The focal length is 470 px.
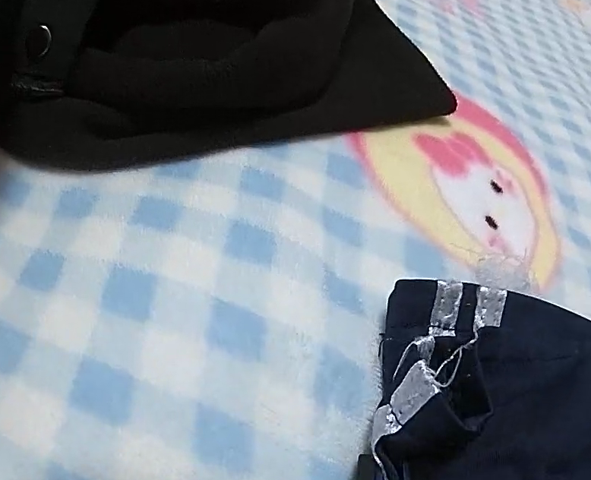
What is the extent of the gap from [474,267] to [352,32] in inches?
4.94

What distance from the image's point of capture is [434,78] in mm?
215

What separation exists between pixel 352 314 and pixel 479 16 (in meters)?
0.332

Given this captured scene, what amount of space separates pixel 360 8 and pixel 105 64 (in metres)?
0.123

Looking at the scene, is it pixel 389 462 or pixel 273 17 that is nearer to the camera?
pixel 389 462

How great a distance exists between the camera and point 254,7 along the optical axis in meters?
0.158

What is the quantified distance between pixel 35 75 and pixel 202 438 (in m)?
0.135

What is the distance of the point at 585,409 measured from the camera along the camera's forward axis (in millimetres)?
119

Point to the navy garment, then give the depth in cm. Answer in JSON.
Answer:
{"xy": [580, 445], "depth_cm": 11.2}

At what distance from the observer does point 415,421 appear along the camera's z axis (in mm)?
99

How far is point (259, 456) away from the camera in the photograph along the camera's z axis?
9.7 cm

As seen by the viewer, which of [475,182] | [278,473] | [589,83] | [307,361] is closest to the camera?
[278,473]

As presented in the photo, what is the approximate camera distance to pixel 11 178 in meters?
0.135

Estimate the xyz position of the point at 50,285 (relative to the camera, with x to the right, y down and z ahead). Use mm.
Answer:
(-65, 8, 112)

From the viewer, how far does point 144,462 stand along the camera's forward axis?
0.089m

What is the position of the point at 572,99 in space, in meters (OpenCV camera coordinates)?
(0.198, -0.119, 0.302)

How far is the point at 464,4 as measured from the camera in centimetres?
35.5

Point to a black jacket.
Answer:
(41,3)

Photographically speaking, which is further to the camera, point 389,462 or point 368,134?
point 368,134
